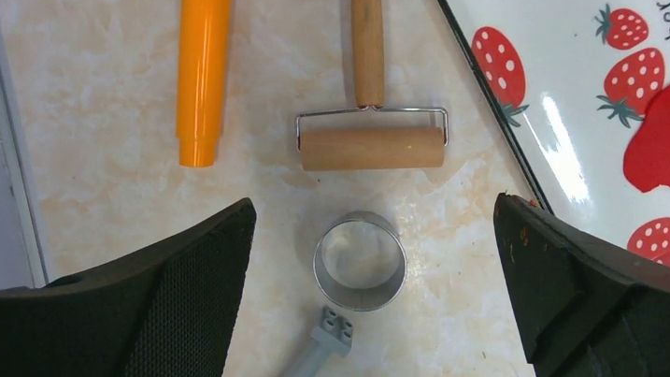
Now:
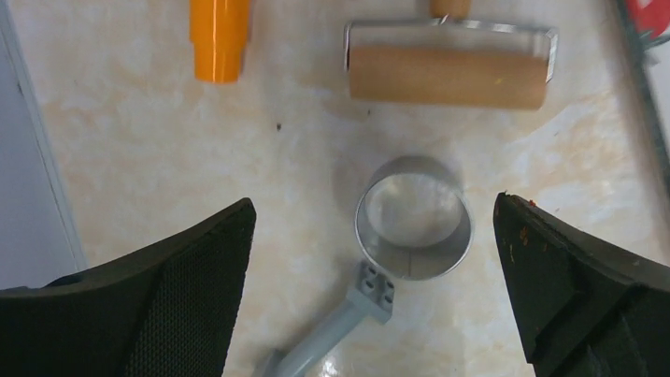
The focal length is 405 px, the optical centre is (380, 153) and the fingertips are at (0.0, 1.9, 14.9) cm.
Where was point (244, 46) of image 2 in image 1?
[217, 138]
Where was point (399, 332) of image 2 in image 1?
[361, 369]
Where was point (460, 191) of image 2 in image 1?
[396, 235]
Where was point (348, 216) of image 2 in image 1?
[309, 268]
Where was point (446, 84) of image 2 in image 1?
[374, 153]
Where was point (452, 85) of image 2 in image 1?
[379, 153]
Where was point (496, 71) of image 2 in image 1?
[409, 140]
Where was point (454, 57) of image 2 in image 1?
[378, 133]
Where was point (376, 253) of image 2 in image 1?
[333, 294]
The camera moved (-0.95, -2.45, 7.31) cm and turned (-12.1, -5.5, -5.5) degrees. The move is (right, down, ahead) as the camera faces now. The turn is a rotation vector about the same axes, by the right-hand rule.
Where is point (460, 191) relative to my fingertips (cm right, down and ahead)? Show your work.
Same point in image 1: (396, 235)
Lens distortion: small
Without the rotation = (396, 235) rotated by (12.1, 5.5, 5.5) degrees = (431, 152)
Shift in y = 152 - 191 = -39 px
Pixels from centre = 152 - 153 = -1 px
Depth = (focal length * move down - pixels from centre * move ahead) / shift = (405 * (-2.45) - (-1) * 7.31) / (-39) = (-992.25 - (-7.31)) / (-39) = -984.94 / (-39) = 25.3 cm
Right of the camera = (x - centre x) * depth / focal length = (460 - 380) * 25.3 / 405 = 5.0 cm
Down from the camera = (y - centre y) * depth / focal length = (191 - 153) * 25.3 / 405 = 2.4 cm
From the fingertips = (right, down, depth) - fingertips = (5.0, 2.4, 25.3) - (0.0, 1.9, 14.9) = (5.0, 0.5, 10.4) cm
Between the fingers? no
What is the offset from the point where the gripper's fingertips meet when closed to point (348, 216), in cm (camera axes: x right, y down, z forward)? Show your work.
Same point in image 1: (309, 268)
Lens distortion: small
Without the rotation = (309, 268) rotated by (12.1, 5.5, 5.5) degrees = (344, 174)
Shift in y = 174 - 216 = -42 px
Pixels from centre = 174 - 153 = 21 px
Depth = (focal length * move down - pixels from centre * move ahead) / shift = (405 * (-2.45) - 21 * 7.31) / (-42) = (-992.25 - 153.51) / (-42) = -1145.76 / (-42) = 27.3 cm
Right of the camera = (x - centre x) * depth / focal length = (348 - 380) * 27.3 / 405 = -2.2 cm
Down from the camera = (y - centre y) * depth / focal length = (216 - 153) * 27.3 / 405 = 4.2 cm
From the fingertips = (right, down, depth) - fingertips = (-2.2, 4.2, 27.3) - (0.0, 1.9, 14.9) = (-2.2, 2.3, 12.4) cm
Between the fingers? no
